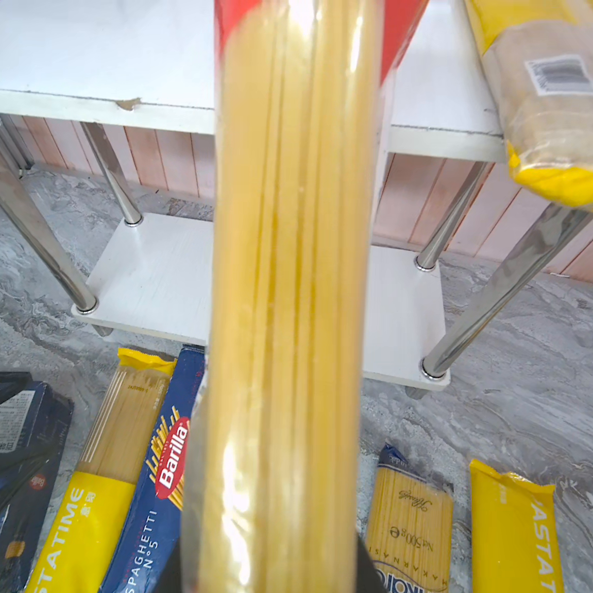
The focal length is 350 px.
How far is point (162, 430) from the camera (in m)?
0.415
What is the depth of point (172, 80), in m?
0.226
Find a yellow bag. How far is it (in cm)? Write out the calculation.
Position in the image: (517, 578)
Endpoints: (471, 539), (556, 538)
Apparent size = √((556 − 471)² + (539 − 538)²) = 85 px
Physical size ≈ 8.5 cm
Depth = focal length × physical size / apparent size = 350 × 8.5 / 85 = 35.0 cm
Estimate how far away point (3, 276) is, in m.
0.592
